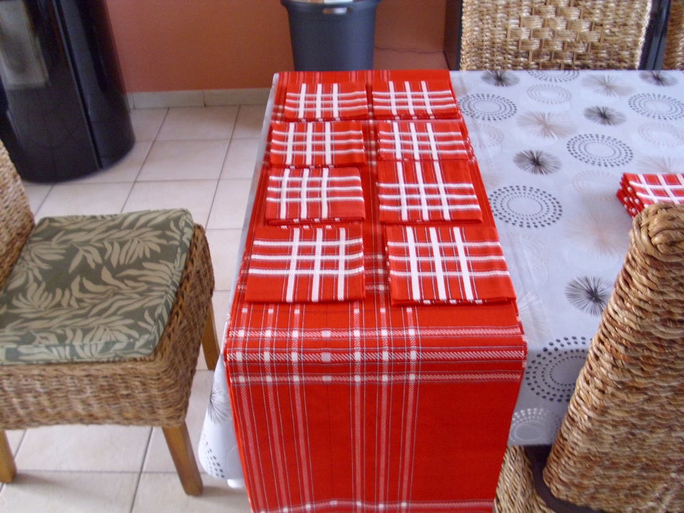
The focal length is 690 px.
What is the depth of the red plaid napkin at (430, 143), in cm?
142.9
